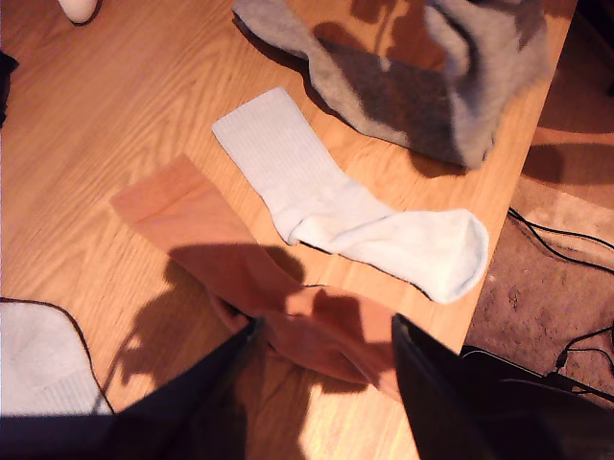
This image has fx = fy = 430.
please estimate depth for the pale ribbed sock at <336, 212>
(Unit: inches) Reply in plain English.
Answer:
Looking through the camera, the pale ribbed sock at <336, 212> is about 13.1 inches away.
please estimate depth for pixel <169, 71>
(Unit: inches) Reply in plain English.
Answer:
Looking through the camera, pixel <169, 71> is about 15.2 inches away.
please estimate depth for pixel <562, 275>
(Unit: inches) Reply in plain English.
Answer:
Looking through the camera, pixel <562, 275> is about 43.0 inches away.
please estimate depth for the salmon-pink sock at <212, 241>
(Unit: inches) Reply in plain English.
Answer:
Looking through the camera, the salmon-pink sock at <212, 241> is about 11.8 inches away.
